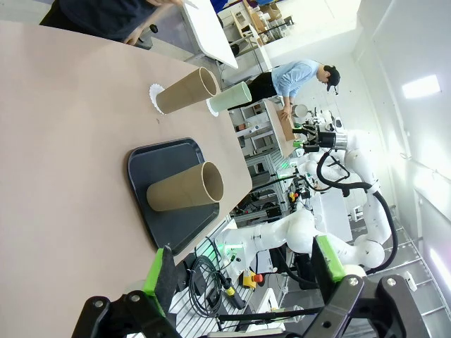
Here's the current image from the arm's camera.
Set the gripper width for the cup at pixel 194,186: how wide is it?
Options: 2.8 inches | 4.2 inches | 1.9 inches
2.8 inches

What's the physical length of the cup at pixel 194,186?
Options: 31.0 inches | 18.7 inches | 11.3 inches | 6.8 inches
6.8 inches

